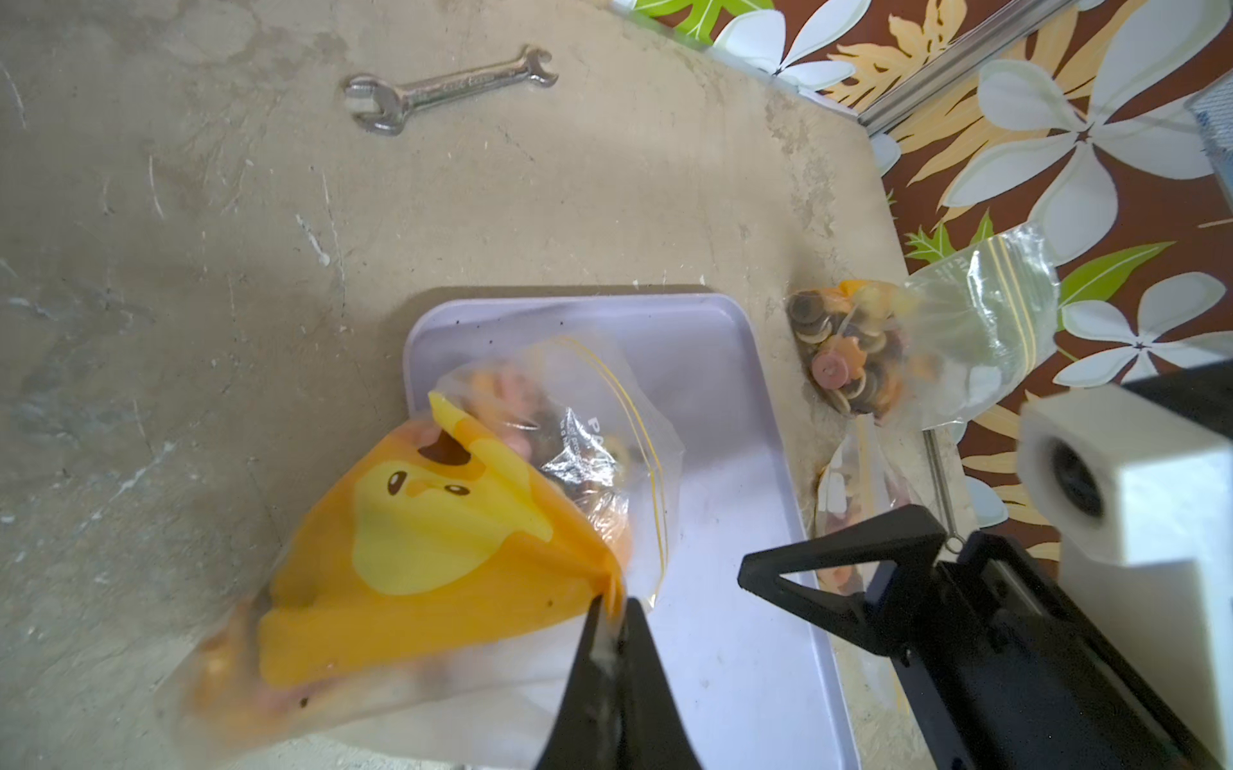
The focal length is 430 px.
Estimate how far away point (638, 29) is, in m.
0.385
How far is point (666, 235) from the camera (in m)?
0.348
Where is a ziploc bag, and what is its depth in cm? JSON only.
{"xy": [935, 343], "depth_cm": 35.2}
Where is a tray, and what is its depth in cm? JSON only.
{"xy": [751, 672], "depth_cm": 30.1}
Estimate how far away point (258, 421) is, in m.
0.186
